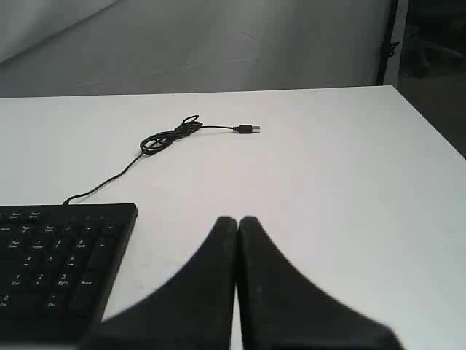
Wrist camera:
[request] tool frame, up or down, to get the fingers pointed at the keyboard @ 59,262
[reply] Down.
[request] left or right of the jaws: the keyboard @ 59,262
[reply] Left.
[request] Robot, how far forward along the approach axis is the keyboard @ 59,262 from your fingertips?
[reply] About 14.5cm.
